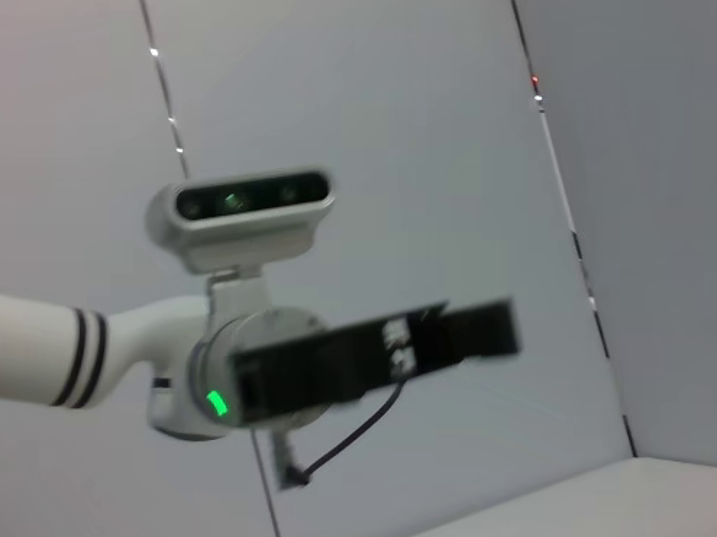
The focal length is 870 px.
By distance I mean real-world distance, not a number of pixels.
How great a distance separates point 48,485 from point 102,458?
0.165 ft

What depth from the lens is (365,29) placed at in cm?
93.9

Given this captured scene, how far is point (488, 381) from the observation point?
0.943 meters

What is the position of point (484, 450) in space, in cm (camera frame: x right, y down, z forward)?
(13.5, 19.6, 93.5)

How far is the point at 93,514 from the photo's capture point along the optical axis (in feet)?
2.711

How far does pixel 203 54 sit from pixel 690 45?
46.3 cm

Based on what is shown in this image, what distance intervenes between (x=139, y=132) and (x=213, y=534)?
39.5 cm

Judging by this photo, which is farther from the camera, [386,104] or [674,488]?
[386,104]

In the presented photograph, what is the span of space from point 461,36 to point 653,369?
416 millimetres

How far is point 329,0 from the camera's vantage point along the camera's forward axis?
93.1cm

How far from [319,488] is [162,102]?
41.4cm

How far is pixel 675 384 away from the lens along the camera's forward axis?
87.4 cm

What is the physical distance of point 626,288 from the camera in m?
0.914

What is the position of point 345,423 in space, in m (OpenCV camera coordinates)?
(-0.013, 0.159, 0.900)

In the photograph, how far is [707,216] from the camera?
774 millimetres

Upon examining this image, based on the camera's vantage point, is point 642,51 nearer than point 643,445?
Yes

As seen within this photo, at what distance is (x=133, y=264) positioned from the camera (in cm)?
85.2

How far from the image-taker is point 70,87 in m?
0.849

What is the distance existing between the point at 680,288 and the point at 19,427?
62.8cm

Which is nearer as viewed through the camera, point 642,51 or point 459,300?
point 642,51

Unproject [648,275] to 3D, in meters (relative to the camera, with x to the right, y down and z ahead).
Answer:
(0.292, 0.007, 0.874)
